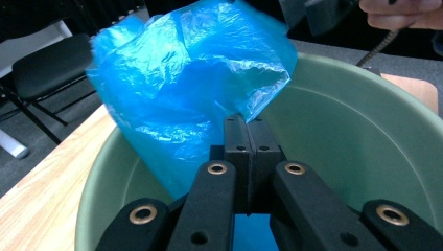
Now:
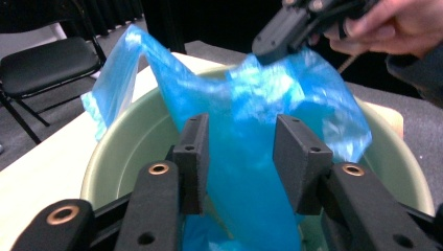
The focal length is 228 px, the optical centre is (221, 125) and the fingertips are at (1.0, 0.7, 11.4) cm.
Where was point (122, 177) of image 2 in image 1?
[129, 184]
